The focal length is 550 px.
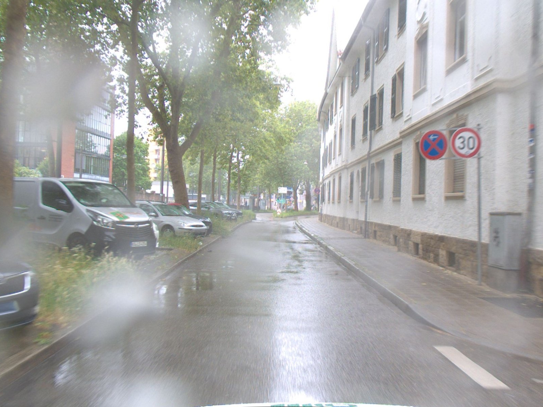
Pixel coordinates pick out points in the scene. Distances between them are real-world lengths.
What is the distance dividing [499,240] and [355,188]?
20.2 metres

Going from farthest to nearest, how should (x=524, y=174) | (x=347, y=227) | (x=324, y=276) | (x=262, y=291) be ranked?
(x=347, y=227) > (x=324, y=276) > (x=524, y=174) > (x=262, y=291)

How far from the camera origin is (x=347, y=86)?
111 feet

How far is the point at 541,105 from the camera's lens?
9.50 metres

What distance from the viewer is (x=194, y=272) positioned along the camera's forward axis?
11.5 meters

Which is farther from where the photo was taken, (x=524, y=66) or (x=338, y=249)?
(x=338, y=249)

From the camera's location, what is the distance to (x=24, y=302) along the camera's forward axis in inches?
218

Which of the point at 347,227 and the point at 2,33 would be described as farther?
the point at 347,227

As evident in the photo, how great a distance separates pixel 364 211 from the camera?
1068 inches

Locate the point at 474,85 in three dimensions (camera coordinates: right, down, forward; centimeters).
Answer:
(449, -249, 1198)

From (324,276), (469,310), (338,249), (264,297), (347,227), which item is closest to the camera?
(469,310)

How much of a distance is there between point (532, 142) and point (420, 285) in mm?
3444

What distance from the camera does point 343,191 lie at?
112 feet

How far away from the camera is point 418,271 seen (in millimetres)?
11440

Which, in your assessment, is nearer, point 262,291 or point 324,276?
point 262,291

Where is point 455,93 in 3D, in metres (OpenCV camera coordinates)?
(4.37, -2.49, 12.91)

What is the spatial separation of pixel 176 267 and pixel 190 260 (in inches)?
52.7

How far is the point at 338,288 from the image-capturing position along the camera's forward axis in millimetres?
9814

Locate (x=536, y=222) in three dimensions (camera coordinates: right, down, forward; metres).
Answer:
(4.66, 0.31, 9.54)

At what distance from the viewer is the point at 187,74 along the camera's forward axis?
24.3 metres

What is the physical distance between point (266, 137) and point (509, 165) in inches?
1471

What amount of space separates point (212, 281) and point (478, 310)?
16.0ft

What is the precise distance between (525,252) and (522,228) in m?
0.41
